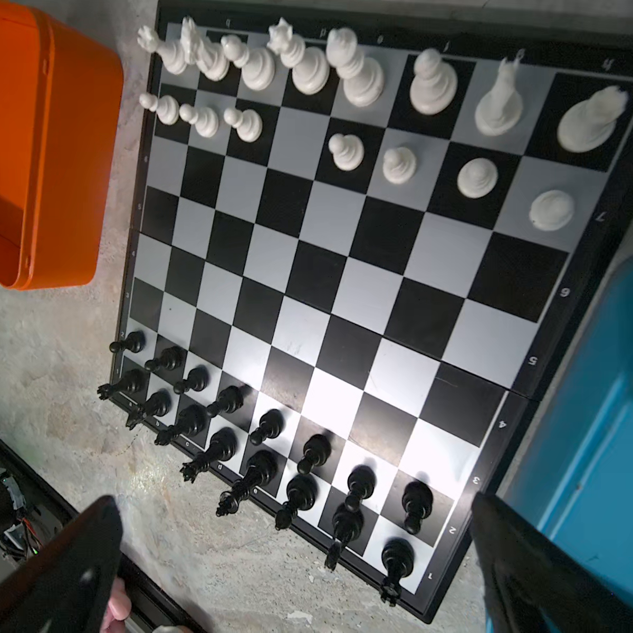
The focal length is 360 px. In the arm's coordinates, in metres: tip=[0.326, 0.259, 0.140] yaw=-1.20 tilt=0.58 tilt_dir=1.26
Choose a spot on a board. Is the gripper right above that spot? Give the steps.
Board: pixel (383, 306)
Where the gripper would land: (384, 385)
Offset right in the picture ≈ -0.002 m
Offset up in the picture ≈ 0.041 m
Picture right, in the arm's axes = (cos(yaw), sin(yaw)) = (cos(-1.20), sin(-1.20)) = (0.362, -0.932)
Picture up, in the arm's axes = (-sin(yaw), cos(yaw)) = (0.932, 0.362)
Move = offset right · picture right + offset up · picture up = -0.002 · (0.362, -0.932) + 0.041 · (0.932, 0.362) = (0.037, 0.017) m
Goal = tip + move = (0.326, 0.259) + (0.037, 0.017) = (0.363, 0.276) m
Distance to move = √(0.037² + 0.017²) = 0.041 m
Lined up (within 0.02 m)? 0.041 ≥ 0.02, so no
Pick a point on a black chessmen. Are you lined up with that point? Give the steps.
Black chessmen: pixel (260, 473)
Where the gripper would land: (384, 385)
Offset right in the picture ≈ -0.076 m
Offset up in the picture ≈ -0.063 m
Picture right, in the arm's axes = (cos(yaw), sin(yaw)) = (cos(-1.20), sin(-1.20)) = (0.362, -0.932)
Picture up, in the arm's axes = (-sin(yaw), cos(yaw)) = (0.932, 0.362)
Move = offset right · picture right + offset up · picture up = -0.076 · (0.362, -0.932) + (-0.063) · (0.932, 0.362) = (-0.086, 0.048) m
Goal = tip + move = (0.326, 0.259) + (-0.086, 0.048) = (0.240, 0.307) m
Distance to move = √((-0.086)² + 0.048²) = 0.098 m
Lined up (within 0.02 m)? 0.098 ≥ 0.02, so no
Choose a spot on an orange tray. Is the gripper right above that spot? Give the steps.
Orange tray: pixel (13, 84)
Where the gripper would land: (384, 385)
Offset right in the picture ≈ -0.348 m
Offset up in the picture ≈ 0.218 m
Picture right, in the arm's axes = (cos(yaw), sin(yaw)) = (cos(-1.20), sin(-1.20)) = (0.362, -0.932)
Picture up, in the arm's axes = (-sin(yaw), cos(yaw)) = (0.932, 0.362)
Move = offset right · picture right + offset up · picture up = -0.348 · (0.362, -0.932) + 0.218 · (0.932, 0.362) = (0.077, 0.403) m
Goal = tip + move = (0.326, 0.259) + (0.077, 0.403) = (0.403, 0.662) m
Distance to move = √(0.077² + 0.403²) = 0.410 m
Lined up (within 0.02 m)? 0.410 ≥ 0.02, so no
